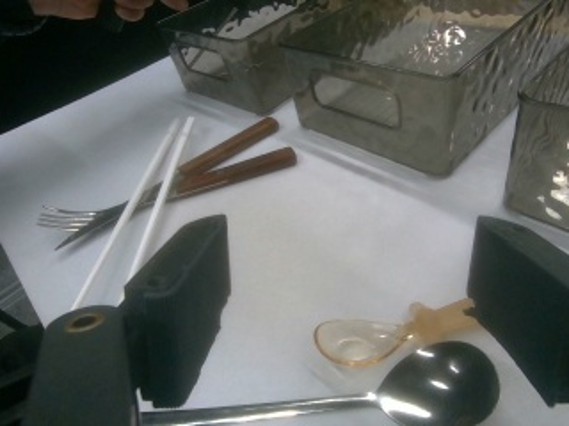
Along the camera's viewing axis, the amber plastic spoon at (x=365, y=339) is 7.6 inches out.
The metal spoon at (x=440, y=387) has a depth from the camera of 5.9 inches.
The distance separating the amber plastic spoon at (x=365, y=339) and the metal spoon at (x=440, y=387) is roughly 2.0 inches.
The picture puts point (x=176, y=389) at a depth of 2.8 inches.
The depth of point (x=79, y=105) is 20.0 inches.
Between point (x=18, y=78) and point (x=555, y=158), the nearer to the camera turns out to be point (x=555, y=158).
